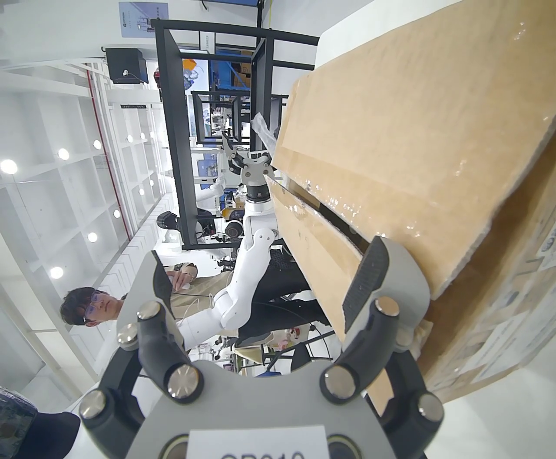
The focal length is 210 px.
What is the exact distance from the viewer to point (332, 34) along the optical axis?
1.490 ft

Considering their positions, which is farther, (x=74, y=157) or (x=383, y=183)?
(x=74, y=157)

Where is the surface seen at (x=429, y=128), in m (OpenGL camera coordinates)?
(0.075, 0.049, -0.090)

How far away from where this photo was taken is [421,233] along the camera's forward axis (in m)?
0.089

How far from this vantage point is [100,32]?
247.9 cm

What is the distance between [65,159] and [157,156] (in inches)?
74.21

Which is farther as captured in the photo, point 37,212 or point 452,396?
point 37,212

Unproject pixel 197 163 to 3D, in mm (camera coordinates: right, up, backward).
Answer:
(-1488, 1443, -4327)

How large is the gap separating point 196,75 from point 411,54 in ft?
12.422

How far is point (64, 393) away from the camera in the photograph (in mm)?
2937

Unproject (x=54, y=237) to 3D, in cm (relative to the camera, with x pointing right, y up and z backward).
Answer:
(-358.4, -5.4, -338.0)

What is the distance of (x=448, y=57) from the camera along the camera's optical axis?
0.271ft

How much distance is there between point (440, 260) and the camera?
81 millimetres

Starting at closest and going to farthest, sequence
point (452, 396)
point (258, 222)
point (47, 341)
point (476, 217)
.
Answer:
point (476, 217), point (452, 396), point (258, 222), point (47, 341)

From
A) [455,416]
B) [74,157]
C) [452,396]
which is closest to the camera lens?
[452,396]

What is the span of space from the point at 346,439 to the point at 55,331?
14.427 ft

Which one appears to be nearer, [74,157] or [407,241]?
[407,241]

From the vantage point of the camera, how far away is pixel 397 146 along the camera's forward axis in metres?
0.106

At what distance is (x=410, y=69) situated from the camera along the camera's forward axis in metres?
0.103

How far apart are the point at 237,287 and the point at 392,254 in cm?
51.3

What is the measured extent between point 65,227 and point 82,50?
2829mm

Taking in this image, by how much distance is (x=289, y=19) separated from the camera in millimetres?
2111

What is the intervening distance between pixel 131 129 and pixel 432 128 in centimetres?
606.7
